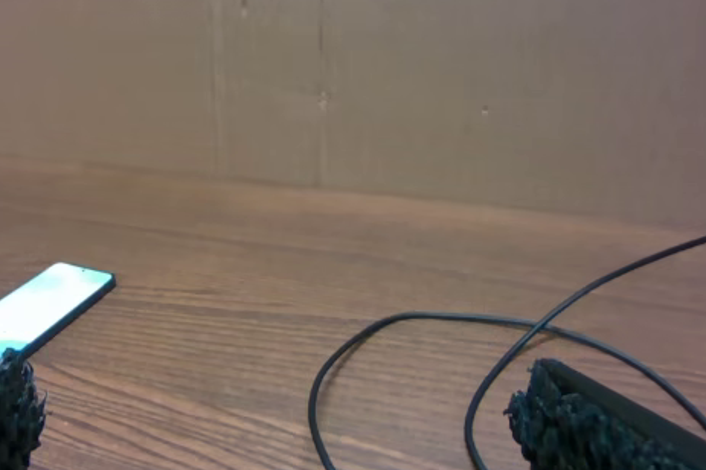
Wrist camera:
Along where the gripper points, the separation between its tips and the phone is 253 mm.
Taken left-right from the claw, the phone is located 219 mm left.
